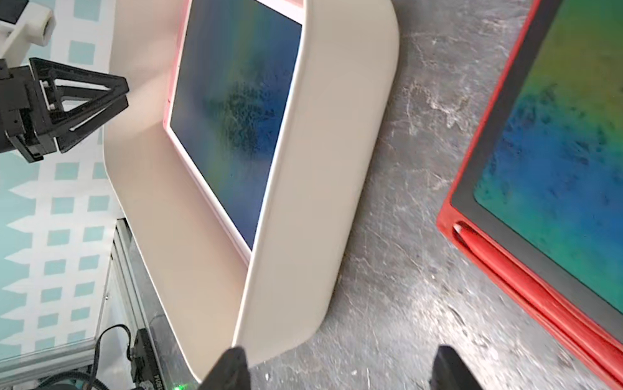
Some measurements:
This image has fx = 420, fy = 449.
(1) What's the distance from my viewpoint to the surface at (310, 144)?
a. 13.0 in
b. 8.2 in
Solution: b. 8.2 in
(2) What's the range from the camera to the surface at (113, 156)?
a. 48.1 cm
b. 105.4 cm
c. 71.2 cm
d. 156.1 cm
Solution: a. 48.1 cm
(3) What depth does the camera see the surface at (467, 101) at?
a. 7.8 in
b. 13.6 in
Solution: a. 7.8 in
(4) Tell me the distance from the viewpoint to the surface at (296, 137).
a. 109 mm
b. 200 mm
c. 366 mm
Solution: b. 200 mm
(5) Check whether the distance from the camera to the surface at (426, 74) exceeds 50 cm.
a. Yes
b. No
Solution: b. No
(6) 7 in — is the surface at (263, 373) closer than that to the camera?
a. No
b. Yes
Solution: a. No
